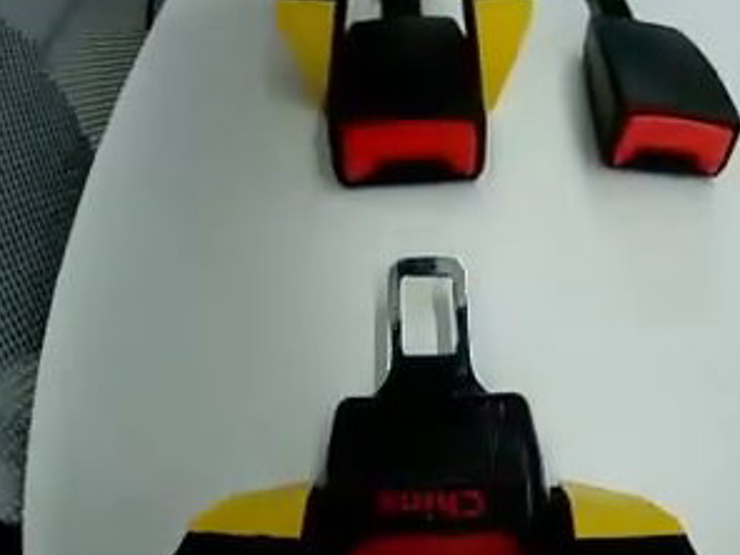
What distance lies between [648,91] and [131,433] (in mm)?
204

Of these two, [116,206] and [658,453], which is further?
[116,206]

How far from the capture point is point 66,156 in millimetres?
216

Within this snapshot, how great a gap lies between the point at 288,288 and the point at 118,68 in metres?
0.190

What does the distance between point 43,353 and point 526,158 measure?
18.9 cm

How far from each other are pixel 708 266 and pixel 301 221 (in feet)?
0.471

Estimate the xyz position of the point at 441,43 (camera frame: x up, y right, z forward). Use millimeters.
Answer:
(84, 25, 176)

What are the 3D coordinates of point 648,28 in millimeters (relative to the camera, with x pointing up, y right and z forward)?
(103, 114, 180)

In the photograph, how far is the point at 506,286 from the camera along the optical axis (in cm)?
16.1

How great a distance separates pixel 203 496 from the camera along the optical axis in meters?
0.135

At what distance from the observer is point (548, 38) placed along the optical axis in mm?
224

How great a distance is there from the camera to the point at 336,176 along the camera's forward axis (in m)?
0.181

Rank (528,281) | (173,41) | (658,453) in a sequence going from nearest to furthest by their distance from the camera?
1. (658,453)
2. (528,281)
3. (173,41)

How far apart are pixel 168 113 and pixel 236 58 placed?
4.3 cm

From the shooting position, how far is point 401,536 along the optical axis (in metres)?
0.104

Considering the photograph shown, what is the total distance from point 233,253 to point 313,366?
50 mm

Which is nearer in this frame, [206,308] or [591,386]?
[591,386]

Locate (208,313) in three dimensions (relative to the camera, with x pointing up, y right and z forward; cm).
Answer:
(-1.2, -5.2, 16.4)

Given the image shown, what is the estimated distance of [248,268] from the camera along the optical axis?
6.76 inches

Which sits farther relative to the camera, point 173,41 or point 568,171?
point 173,41

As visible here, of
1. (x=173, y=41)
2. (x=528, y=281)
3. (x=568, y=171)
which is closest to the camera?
(x=528, y=281)

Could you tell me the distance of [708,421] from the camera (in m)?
0.132

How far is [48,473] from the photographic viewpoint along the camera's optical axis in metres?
0.139
